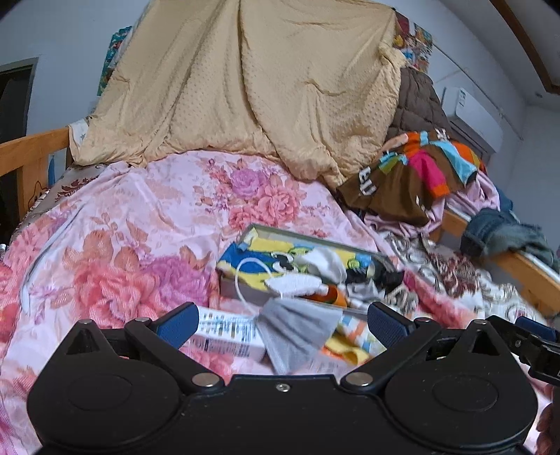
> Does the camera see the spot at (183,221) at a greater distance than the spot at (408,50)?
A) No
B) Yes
A
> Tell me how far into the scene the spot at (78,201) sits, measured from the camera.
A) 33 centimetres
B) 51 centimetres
A
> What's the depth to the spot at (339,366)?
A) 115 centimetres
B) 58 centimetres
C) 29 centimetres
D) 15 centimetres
C
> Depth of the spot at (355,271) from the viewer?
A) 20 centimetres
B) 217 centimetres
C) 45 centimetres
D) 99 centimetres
C
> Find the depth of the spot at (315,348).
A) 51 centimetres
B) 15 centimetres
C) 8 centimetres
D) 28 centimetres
D
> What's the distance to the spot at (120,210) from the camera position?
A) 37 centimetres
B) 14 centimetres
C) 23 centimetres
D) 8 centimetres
A
